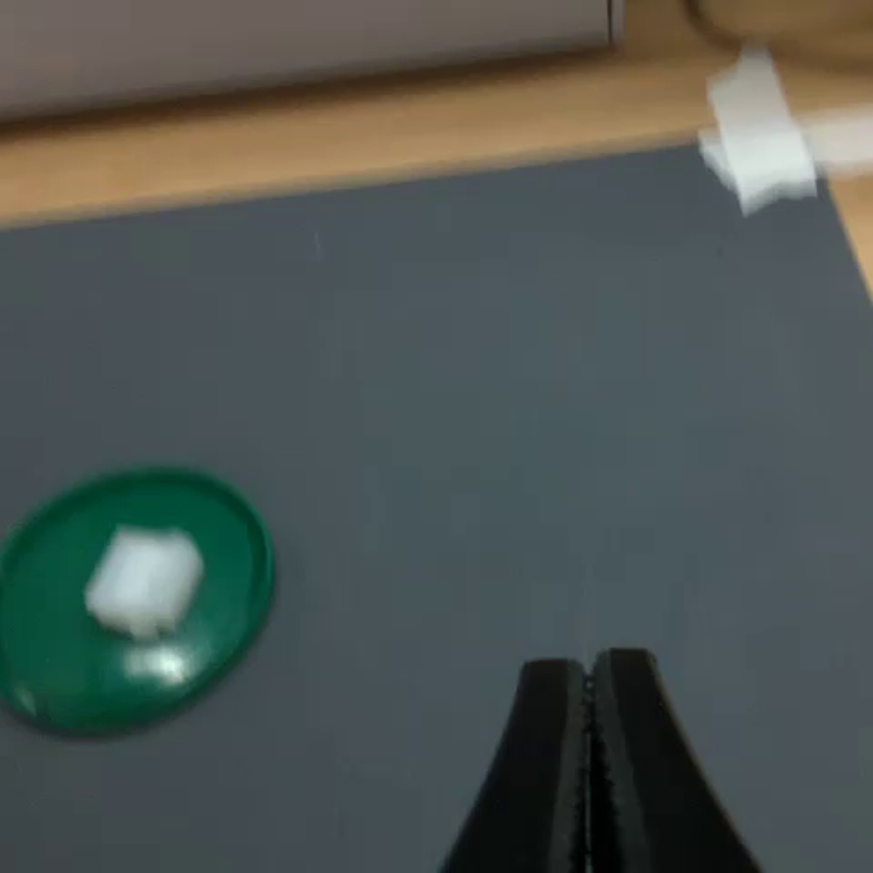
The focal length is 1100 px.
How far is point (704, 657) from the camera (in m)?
0.31
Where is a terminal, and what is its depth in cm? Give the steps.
Pixel: (142, 582)
Endpoints: (102, 558), (190, 602)
Span in pixels = √((190 - 102)² + (602 - 558)²) = 98 px
Physical span ≈ 2.8 cm
Distance from the camera = focal length × physical span / span in pixels = 1100 × 2.8 / 98 = 31.4 cm
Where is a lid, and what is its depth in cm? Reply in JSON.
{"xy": [64, 664], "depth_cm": 31.9}
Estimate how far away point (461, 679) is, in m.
0.31
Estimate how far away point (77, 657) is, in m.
0.32
